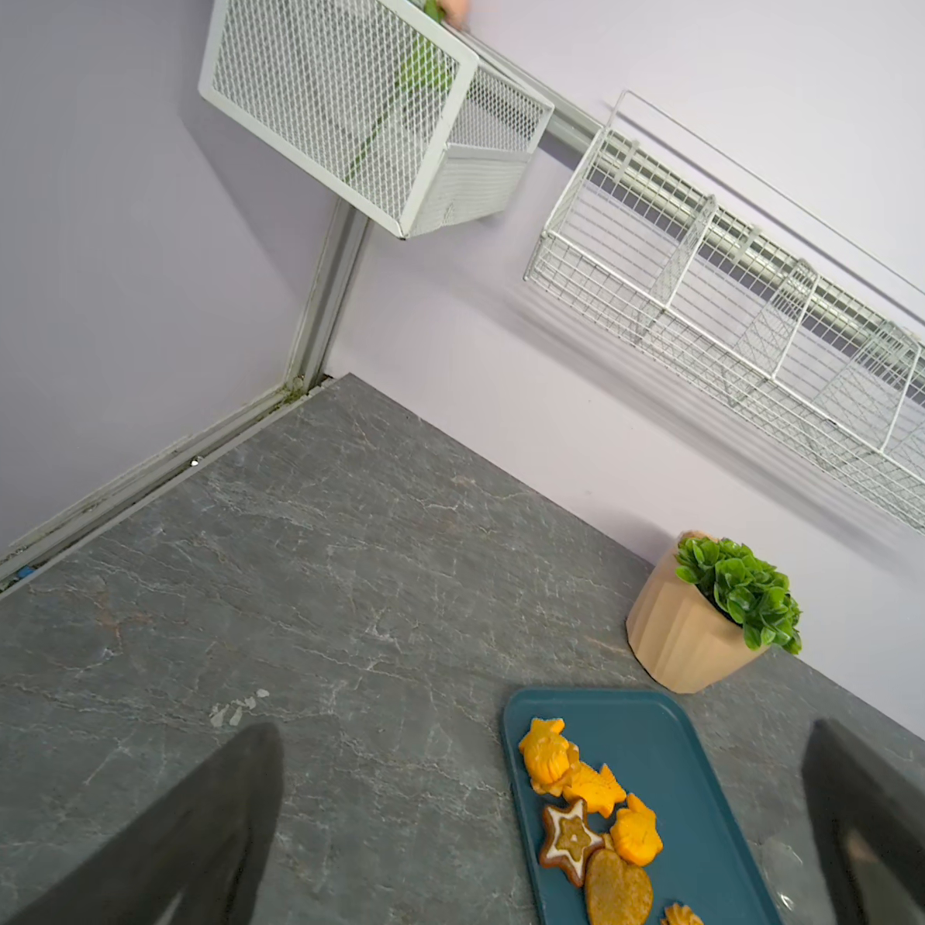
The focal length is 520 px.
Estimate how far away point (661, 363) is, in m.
0.62
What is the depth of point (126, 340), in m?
0.39
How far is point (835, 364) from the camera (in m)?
0.58
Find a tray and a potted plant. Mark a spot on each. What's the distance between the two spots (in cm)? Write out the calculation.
Tray: at (629, 731), depth ~ 49.1 cm
Potted plant: at (717, 609), depth ~ 49.3 cm
Gap in the image plane ~ 13.6 cm
Depth gap = 49.3 - 49.1 = 0.2 cm
Distance = sqrt(gap in the image plane**2 + depth gap**2) = sqrt(13.6**2 + 0.2**2) = 13.6 cm
